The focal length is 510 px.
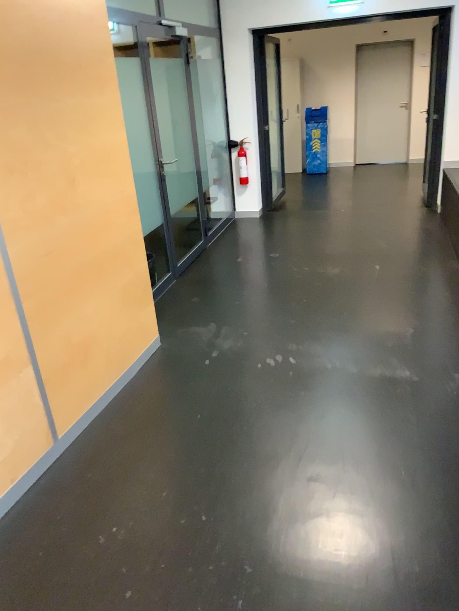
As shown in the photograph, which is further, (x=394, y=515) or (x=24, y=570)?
(x=394, y=515)

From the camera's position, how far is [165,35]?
14.3ft

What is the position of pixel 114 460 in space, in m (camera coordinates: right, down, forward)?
(-0.50, 0.71, 2.24)

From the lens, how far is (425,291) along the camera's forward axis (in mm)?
3787

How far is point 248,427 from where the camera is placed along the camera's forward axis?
242 cm

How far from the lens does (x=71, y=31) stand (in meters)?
2.34

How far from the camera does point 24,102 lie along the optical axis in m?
2.03

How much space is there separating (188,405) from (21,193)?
131 cm

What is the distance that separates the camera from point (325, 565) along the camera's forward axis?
1641 mm

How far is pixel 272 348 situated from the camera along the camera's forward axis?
3.19 metres

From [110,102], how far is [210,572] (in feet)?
7.31

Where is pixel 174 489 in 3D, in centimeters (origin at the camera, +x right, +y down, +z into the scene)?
(-22, 76, 204)

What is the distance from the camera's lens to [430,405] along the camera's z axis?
8.12 feet

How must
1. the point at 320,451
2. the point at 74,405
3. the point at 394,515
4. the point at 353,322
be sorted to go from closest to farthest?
1. the point at 394,515
2. the point at 320,451
3. the point at 74,405
4. the point at 353,322

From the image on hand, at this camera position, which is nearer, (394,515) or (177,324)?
(394,515)

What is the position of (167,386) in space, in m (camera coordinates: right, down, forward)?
(-0.34, 0.49, 2.86)

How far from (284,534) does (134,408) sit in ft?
3.75

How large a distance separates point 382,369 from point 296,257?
2.05 m

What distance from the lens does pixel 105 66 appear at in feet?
8.52

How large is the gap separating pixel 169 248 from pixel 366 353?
2.20m

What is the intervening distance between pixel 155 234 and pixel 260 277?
101 cm

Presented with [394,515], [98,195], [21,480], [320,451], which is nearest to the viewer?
[394,515]

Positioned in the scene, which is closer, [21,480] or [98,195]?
[21,480]
